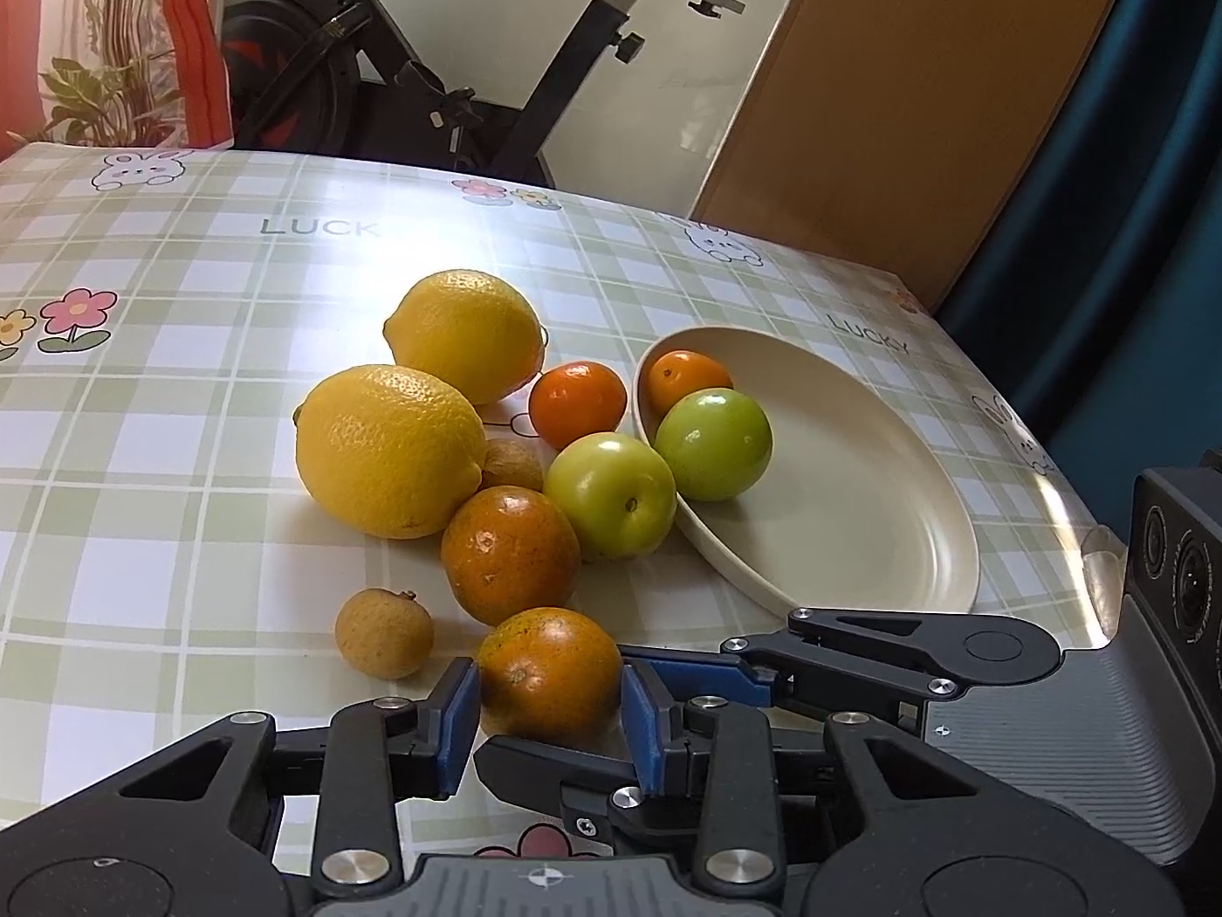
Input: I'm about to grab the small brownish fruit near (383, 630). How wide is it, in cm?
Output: About 3 cm
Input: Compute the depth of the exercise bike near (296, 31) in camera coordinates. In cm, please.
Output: About 85 cm
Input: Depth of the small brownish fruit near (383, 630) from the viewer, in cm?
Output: About 18 cm
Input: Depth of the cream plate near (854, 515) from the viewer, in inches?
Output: About 12 in
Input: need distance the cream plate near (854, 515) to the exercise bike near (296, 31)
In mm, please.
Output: About 1185 mm
